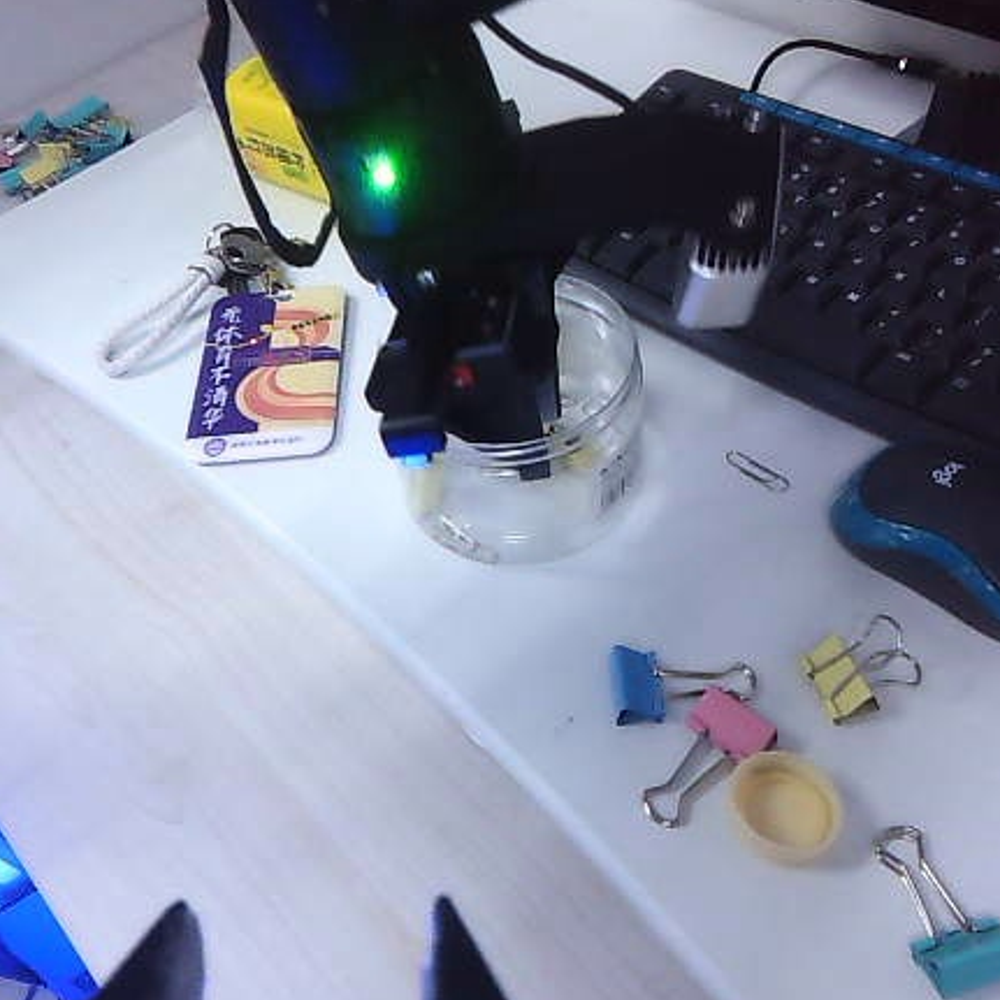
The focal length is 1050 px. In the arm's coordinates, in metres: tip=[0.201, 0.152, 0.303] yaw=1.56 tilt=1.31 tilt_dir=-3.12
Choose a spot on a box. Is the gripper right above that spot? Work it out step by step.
Box: at (541, 453)
Where the gripper would land: below the image
Gap right in the image ≈ 0.027 m
Gap up in the image ≈ 0.219 m
Image right, in the arm's axes = (cos(yaw), sin(yaw)) = (cos(1.56), sin(1.56)) = (0.011, 1.000)
Image up, in the arm's axes = (-sin(yaw), cos(yaw)) = (-1.000, 0.011)
Move = gap right × image right + gap up × image up = 0.027 × (0.011, 1.000) + 0.219 × (-1.000, 0.011) = (-0.219, 0.029) m
New position = tip + move = (0.201, 0.152) + (-0.219, 0.029) = (-0.018, 0.181) m
Distance to move = √((-0.219)² + 0.029²) = 0.221 m
Lined up (within 0.02 m)? 0.221 ≥ 0.02, so no
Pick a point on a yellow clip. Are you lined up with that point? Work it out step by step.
Yellow clip: at (843, 676)
Where the gripper would land: below the image
Gap right in the image ≈ 0.121 m
Gap up in the image ≈ 0.164 m
Image right, in the arm's axes = (cos(yaw), sin(yaw)) = (cos(1.56), sin(1.56)) = (0.011, 1.000)
Image up, in the arm's axes = (-sin(yaw), cos(yaw)) = (-1.000, 0.011)
Move = gap right × image right + gap up × image up = 0.121 × (0.011, 1.000) + 0.164 × (-1.000, 0.011) = (-0.163, 0.123) m
New position = tip + move = (0.201, 0.152) + (-0.163, 0.123) = (0.038, 0.275) m
Distance to move = √((-0.163)² + 0.123²) = 0.204 m
Lined up (within 0.02 m)? 0.204 ≥ 0.02, so no
